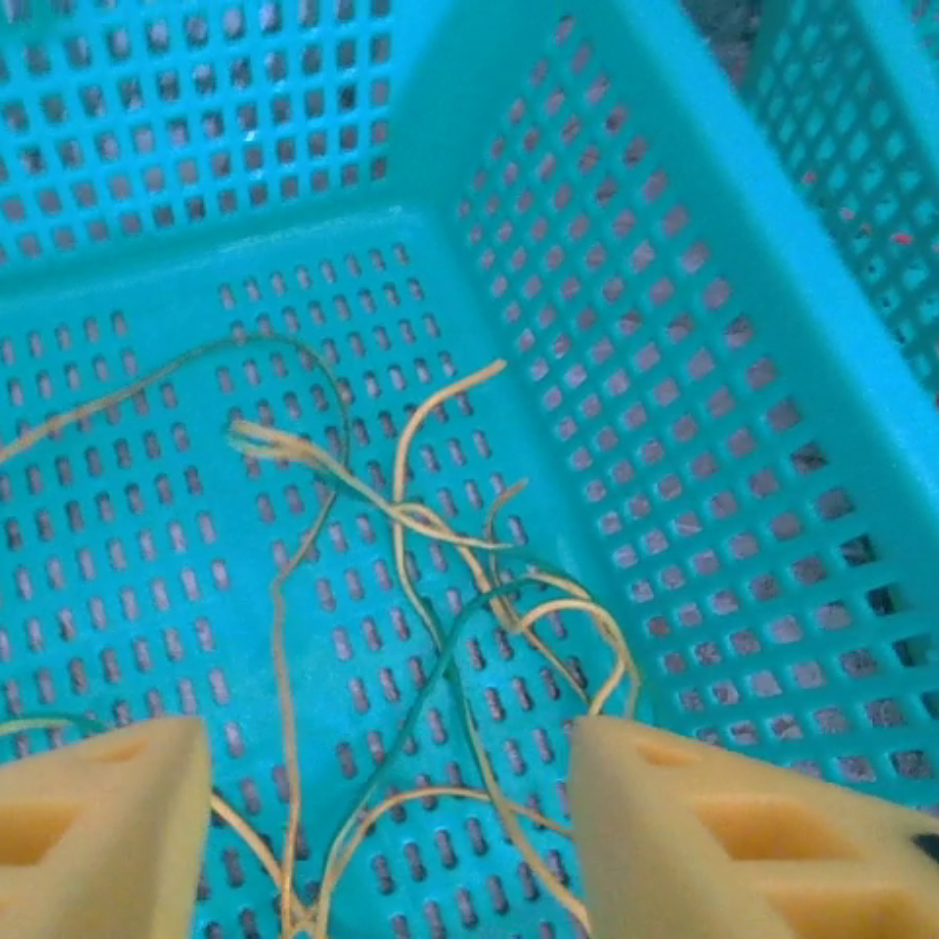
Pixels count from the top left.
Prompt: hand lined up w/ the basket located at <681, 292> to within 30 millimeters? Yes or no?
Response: no

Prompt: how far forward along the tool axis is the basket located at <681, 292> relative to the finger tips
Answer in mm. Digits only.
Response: 112

